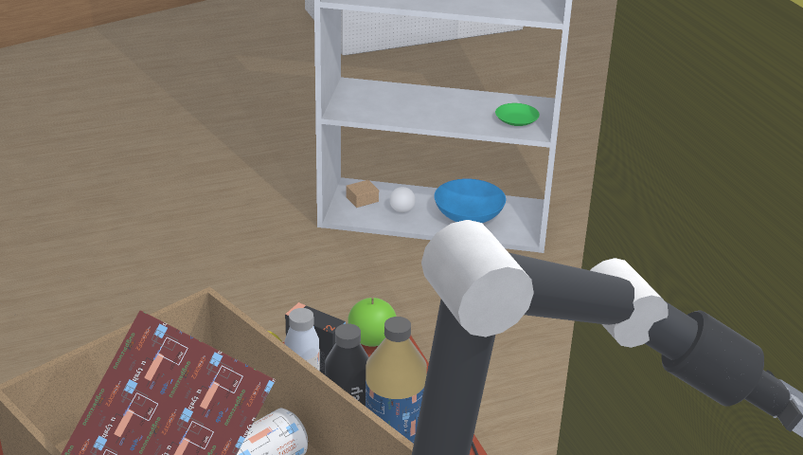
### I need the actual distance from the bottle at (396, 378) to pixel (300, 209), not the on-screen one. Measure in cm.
182

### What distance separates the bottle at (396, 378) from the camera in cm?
135

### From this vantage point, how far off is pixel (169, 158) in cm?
334

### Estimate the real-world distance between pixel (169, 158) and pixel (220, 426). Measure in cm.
215

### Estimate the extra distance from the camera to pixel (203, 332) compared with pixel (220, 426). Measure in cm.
27

